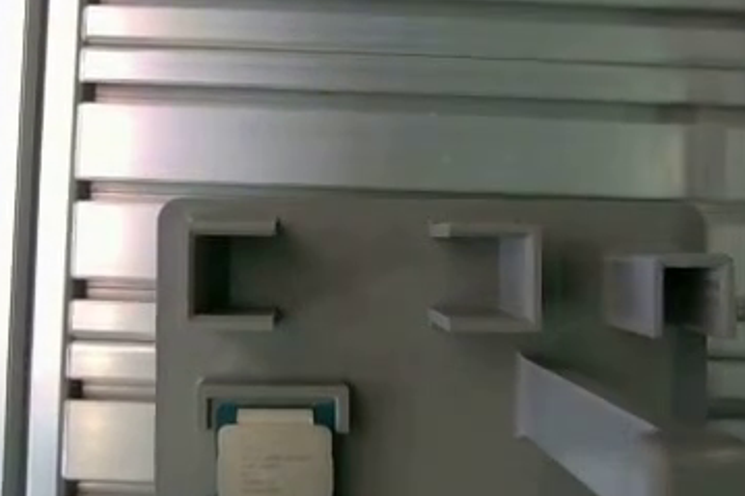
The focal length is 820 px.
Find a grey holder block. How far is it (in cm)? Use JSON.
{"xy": [671, 274], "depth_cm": 31.3}
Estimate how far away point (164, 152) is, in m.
0.331
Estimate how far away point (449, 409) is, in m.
0.321
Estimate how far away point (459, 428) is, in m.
0.321
